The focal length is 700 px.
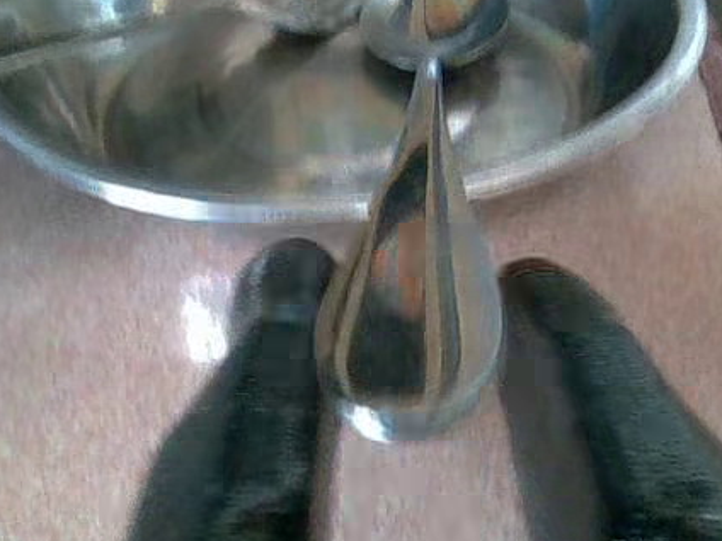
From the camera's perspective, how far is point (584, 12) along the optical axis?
0.18 metres

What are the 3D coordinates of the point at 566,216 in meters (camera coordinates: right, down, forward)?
(0.046, -0.012, 0.151)

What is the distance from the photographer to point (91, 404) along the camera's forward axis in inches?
4.90

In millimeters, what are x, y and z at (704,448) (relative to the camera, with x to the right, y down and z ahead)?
(32, 16, 62)

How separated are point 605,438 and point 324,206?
0.205 feet

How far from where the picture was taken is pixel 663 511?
0.06 meters

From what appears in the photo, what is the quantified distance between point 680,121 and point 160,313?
5.28 inches

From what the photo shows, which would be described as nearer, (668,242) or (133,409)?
(133,409)

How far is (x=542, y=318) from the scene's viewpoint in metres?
0.08

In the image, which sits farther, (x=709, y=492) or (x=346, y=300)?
(x=346, y=300)

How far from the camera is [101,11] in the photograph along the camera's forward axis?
0.600ft

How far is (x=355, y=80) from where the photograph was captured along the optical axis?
0.18 m

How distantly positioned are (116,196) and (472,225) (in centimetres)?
6.3

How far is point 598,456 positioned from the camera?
6.2 centimetres

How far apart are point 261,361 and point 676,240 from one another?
0.11 metres

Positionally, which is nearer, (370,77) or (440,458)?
(440,458)

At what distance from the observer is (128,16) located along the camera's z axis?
18.6 cm
